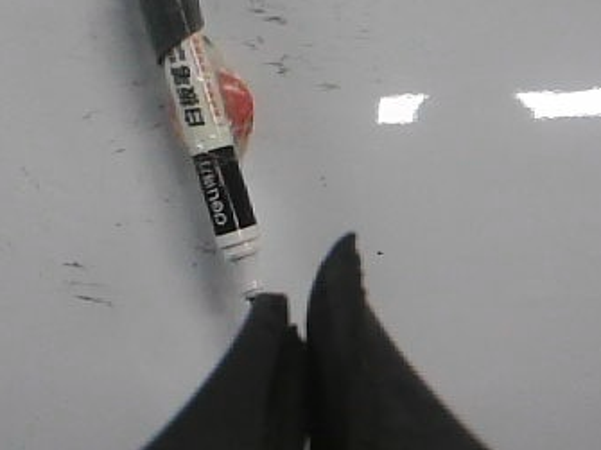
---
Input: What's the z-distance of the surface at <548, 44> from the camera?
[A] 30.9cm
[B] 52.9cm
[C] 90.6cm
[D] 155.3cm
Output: A
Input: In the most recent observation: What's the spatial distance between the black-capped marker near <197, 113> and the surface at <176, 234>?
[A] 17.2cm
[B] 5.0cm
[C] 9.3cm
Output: B
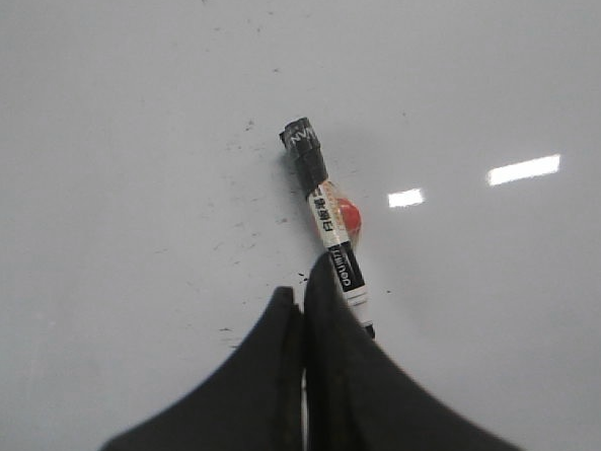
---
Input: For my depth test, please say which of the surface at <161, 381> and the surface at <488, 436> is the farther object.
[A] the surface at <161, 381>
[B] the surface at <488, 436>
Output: A
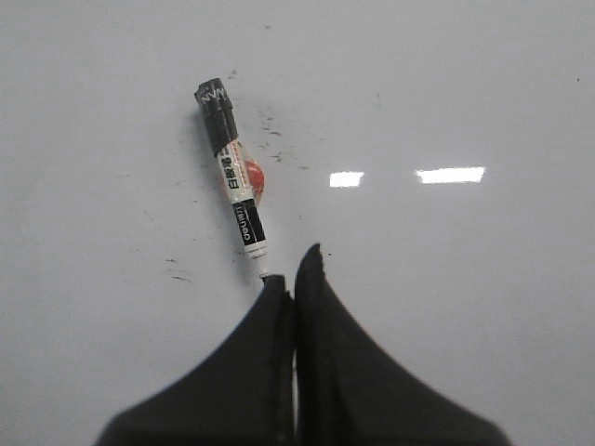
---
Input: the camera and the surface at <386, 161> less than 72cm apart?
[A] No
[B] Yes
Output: B
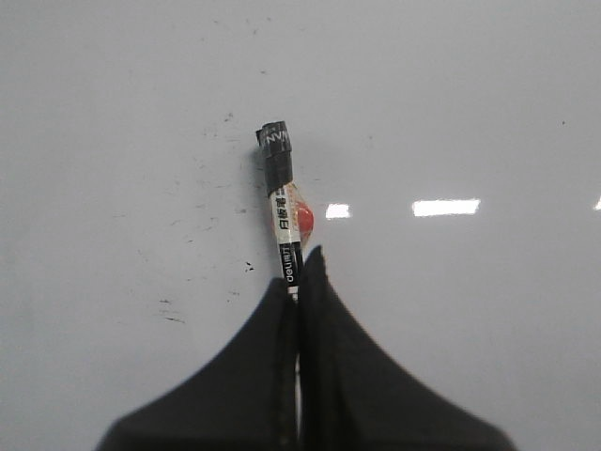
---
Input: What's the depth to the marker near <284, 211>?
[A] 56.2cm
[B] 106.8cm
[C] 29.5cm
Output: C
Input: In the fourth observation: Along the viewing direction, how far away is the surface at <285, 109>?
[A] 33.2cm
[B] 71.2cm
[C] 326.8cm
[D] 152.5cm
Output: A
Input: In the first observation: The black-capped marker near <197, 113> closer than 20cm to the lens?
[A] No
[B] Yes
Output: A
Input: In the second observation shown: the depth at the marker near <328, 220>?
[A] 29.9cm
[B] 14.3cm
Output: A
